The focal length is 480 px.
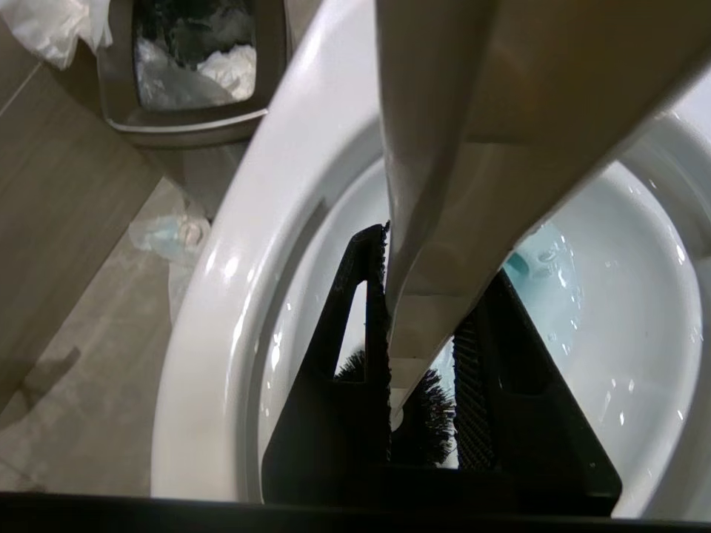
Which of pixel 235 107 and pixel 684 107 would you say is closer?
pixel 684 107

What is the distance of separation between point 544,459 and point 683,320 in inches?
12.36

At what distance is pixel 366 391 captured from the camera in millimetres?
81

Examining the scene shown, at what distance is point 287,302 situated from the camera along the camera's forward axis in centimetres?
32.6

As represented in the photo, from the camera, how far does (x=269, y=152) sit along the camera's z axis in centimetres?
29.0

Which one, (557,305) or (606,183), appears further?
(557,305)

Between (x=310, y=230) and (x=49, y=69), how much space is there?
1.241ft

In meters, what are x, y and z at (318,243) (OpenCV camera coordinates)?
(-0.027, -0.017, 0.343)

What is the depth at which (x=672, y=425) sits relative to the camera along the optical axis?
30.6 cm

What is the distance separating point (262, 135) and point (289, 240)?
0.217ft

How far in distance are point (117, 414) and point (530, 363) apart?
27.58 inches

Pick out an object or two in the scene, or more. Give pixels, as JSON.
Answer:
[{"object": "toilet brush", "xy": [427, 221]}]

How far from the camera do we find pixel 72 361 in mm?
676

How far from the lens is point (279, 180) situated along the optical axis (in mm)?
286

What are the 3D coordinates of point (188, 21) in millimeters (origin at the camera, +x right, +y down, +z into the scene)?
(-191, -279, 545)

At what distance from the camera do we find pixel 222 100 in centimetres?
50.1

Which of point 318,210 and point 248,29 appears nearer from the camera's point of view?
point 318,210

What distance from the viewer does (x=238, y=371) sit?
0.865ft
